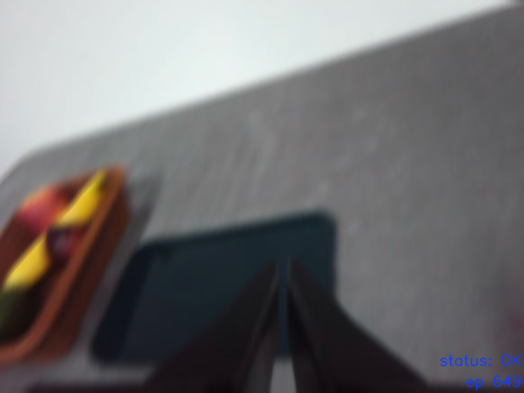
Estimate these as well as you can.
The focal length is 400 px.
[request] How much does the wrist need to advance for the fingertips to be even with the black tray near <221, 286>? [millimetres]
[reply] 258
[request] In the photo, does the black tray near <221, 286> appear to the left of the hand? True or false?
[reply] True
